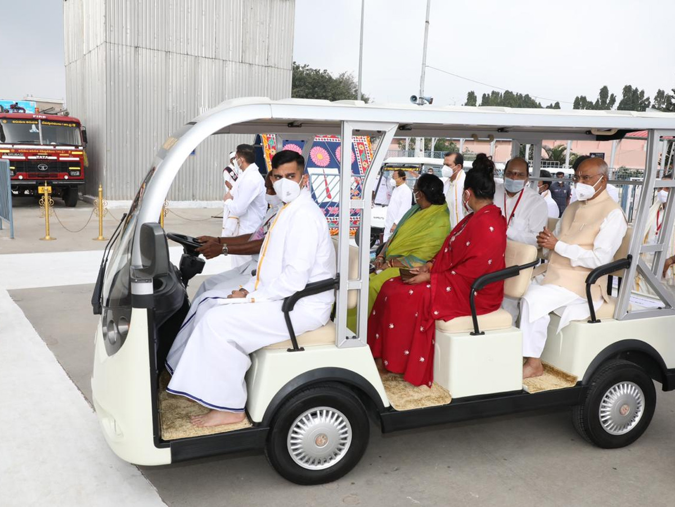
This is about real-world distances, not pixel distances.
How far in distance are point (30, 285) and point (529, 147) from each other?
6.42 metres

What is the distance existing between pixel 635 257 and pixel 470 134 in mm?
1611

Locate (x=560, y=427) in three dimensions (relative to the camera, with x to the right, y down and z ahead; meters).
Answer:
(1.61, 1.25, 4.33)

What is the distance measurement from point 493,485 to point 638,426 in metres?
1.27

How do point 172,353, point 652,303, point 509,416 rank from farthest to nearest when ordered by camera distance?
point 652,303 → point 509,416 → point 172,353

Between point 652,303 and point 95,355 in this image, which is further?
point 652,303

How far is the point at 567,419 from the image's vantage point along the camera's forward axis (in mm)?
4477

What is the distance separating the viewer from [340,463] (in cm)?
342

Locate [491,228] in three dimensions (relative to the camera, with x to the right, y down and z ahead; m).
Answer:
(0.97, -0.15, 3.78)

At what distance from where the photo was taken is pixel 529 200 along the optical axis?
17.0 ft

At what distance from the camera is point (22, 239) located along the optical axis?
11.5m

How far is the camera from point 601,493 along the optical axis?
3428 mm

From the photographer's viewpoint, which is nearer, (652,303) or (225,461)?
(225,461)

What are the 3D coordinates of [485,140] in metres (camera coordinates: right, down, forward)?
(1.23, -0.94, 5.01)

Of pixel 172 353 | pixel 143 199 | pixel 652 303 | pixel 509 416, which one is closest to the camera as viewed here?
pixel 143 199

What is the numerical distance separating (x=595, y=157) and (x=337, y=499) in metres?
2.71

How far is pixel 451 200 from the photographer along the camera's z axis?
759cm

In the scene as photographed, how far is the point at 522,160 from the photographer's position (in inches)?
200

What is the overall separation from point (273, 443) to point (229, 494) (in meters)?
0.41

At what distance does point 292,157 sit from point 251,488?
1.90 metres

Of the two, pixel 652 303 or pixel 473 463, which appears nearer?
pixel 473 463

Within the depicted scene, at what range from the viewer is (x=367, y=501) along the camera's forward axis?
3287 millimetres

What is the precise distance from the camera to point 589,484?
3.53 metres
